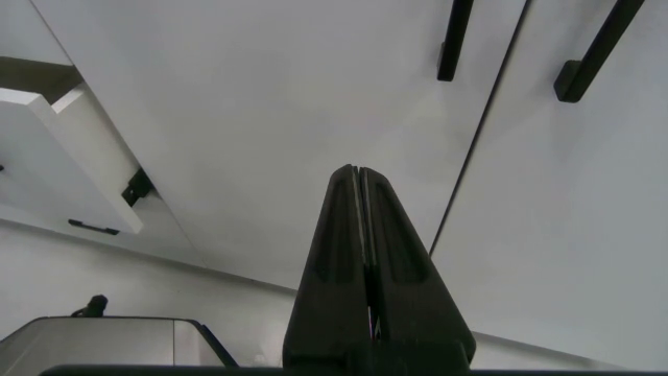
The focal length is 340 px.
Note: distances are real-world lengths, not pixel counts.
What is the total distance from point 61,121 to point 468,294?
1.836 ft

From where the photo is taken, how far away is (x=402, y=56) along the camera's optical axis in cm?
24.6

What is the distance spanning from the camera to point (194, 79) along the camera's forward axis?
0.999 feet

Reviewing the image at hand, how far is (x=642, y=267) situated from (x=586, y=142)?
212 mm

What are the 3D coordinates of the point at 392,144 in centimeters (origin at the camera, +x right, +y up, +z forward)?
(5.6, 3.8, 31.4)

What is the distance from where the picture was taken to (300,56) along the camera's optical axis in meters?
0.263

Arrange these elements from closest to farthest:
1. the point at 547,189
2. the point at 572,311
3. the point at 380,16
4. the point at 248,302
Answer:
the point at 380,16
the point at 547,189
the point at 572,311
the point at 248,302

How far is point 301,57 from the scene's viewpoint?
0.264m

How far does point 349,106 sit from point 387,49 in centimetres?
6.1

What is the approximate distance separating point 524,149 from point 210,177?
1.114 feet

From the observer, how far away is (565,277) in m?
0.418

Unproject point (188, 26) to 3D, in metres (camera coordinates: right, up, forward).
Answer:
(-0.112, 0.124, 0.263)

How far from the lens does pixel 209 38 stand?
0.878 feet

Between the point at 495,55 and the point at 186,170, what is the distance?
35.4 centimetres

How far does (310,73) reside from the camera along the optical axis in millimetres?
273

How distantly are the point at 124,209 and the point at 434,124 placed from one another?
0.413 metres

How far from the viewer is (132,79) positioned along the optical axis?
0.321 meters

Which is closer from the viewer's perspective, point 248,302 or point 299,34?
point 299,34

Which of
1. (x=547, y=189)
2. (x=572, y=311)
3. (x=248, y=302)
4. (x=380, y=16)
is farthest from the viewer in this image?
(x=248, y=302)

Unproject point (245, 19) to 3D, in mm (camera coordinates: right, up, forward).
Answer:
(-64, 122, 248)

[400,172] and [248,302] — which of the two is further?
[248,302]

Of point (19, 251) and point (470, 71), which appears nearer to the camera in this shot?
point (470, 71)

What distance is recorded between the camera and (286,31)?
9.81 inches
